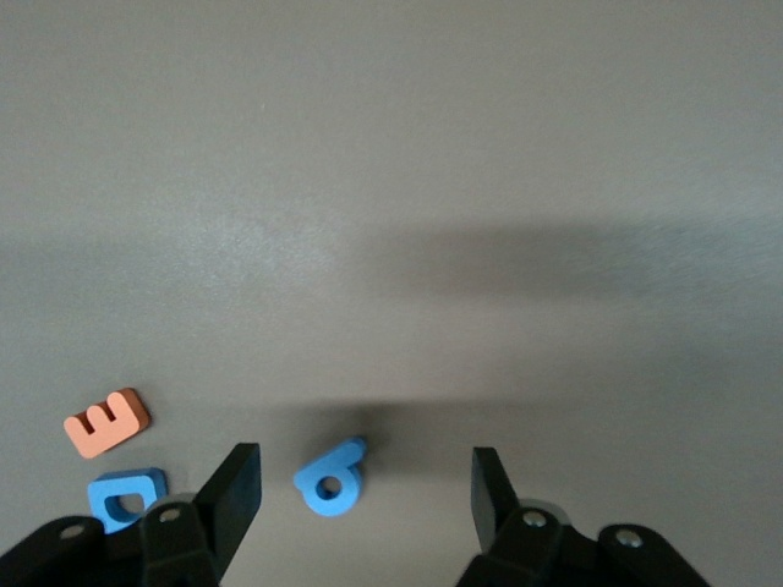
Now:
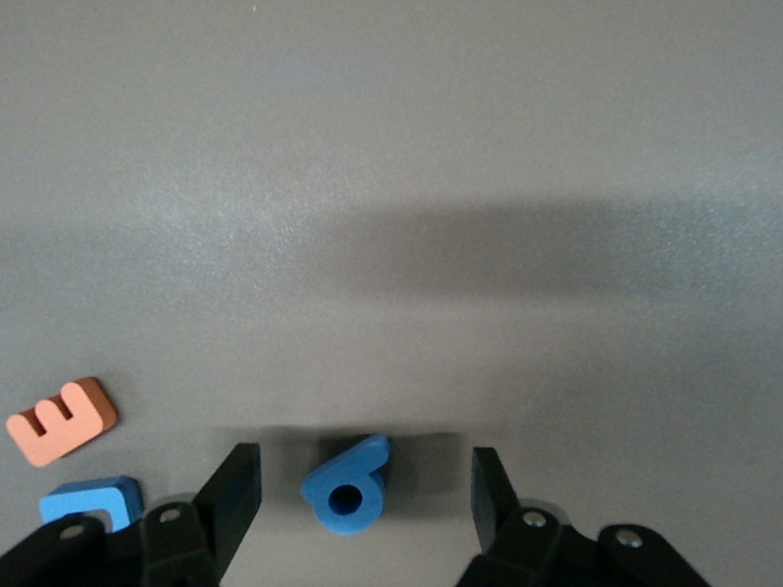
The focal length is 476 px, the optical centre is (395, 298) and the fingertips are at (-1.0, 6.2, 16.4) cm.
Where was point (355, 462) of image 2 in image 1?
[336, 458]
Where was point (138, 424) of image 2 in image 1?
[166, 426]
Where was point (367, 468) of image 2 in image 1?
[346, 463]
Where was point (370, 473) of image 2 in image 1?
[348, 467]
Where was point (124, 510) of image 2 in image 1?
[154, 495]
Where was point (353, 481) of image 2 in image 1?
[335, 473]
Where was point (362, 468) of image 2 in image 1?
[342, 463]
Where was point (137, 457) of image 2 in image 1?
[164, 453]
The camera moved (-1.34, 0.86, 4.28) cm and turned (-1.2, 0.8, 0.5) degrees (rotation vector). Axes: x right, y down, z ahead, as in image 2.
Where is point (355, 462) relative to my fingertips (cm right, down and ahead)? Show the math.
Match in image 1: (336, 458)
Lens distortion: small
Without the rotation = (336, 458) rotated by (1.2, -0.8, -0.5) degrees = (331, 448)
Shift in x = 331 − 355 = -24 px
Pixels from centre = 331 − 395 = -64 px
Depth = (focal length × move right − pixels from centre × move ahead) / shift = (476 × (-1.34) − (-64) × 4.28) / (-24) = (-637.84 − (-273.92)) / (-24) = -363.92 / (-24) = 15.2 cm
Right of the camera = (x − centre x) × depth / focal length = (355 − 395) × 15.2 / 476 = -1.3 cm
Down from the camera = (y − centre y) × depth / focal length = (462 − 298) × 15.2 / 476 = 5.2 cm
Offset = (right, down, depth) − fingertips = (-1.3, 5.2, 15.2) − (-1.0, 6.2, 16.4) = (-0.3, -1.0, -1.2) cm
Would closing now pinch that exact spot? maybe
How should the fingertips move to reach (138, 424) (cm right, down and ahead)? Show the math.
Match in image 1: (166, 426)
Lens distortion: small
Without the rotation = (166, 426) rotated by (1.2, -0.8, -0.5) degrees = (160, 418)
Shift in x = 160 − 138 = 22 px
Pixels from centre = 160 − 395 = -235 px
Depth = (focal length × move right − pixels from centre × move ahead) / shift = (476 × (-1.34) − (-235) × 4.28) / 22 = (-637.84 − (-1005.8)) / 22 = 367.96 / 22 = 16.7 cm
Right of the camera = (x − centre x) × depth / focal length = (138 − 395) × 16.7 / 476 = -9.0 cm
Down from the camera = (y − centre y) × depth / focal length = (424 − 298) × 16.7 / 476 = 4.4 cm
Offset = (right, down, depth) − fingertips = (-9.0, 4.4, 16.7) − (-1.0, 6.2, 16.4) = (-8.0, -1.8, 0.3) cm
Would closing now pinch that exact spot? no
